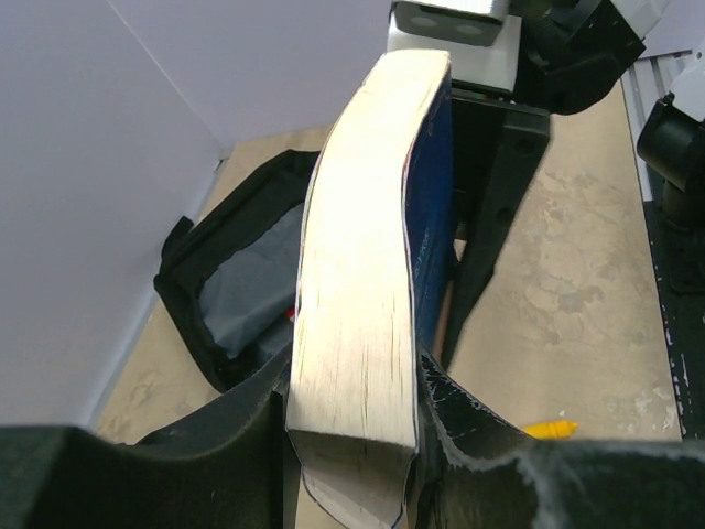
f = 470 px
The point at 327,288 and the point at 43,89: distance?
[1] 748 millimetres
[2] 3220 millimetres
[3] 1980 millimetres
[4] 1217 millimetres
[1] 748 millimetres

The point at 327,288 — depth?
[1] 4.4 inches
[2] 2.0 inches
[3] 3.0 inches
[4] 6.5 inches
[1] 4.4 inches

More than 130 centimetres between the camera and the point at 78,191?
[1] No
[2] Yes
[1] No

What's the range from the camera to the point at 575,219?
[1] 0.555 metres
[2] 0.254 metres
[1] 0.555 metres

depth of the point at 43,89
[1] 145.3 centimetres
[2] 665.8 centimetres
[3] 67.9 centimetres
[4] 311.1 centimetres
[3] 67.9 centimetres

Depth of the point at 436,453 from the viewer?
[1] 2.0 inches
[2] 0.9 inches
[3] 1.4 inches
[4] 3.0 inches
[4] 3.0 inches

